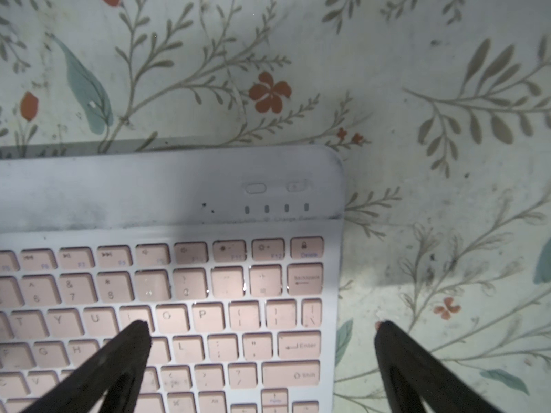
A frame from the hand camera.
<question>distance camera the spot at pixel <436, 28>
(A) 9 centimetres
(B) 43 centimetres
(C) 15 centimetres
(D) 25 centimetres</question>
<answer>(A) 9 centimetres</answer>
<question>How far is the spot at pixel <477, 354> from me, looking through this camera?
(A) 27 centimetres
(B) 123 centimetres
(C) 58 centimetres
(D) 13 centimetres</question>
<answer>(D) 13 centimetres</answer>
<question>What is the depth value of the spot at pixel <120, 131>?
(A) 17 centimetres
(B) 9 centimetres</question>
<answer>(B) 9 centimetres</answer>
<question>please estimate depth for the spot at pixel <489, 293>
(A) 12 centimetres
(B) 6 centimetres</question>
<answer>(A) 12 centimetres</answer>
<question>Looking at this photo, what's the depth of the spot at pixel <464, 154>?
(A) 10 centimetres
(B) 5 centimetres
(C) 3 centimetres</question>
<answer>(A) 10 centimetres</answer>
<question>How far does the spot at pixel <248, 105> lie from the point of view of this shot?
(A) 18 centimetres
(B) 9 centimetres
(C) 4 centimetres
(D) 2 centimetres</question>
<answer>(B) 9 centimetres</answer>
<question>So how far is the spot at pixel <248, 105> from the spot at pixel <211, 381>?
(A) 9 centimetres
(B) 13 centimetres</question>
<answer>(B) 13 centimetres</answer>
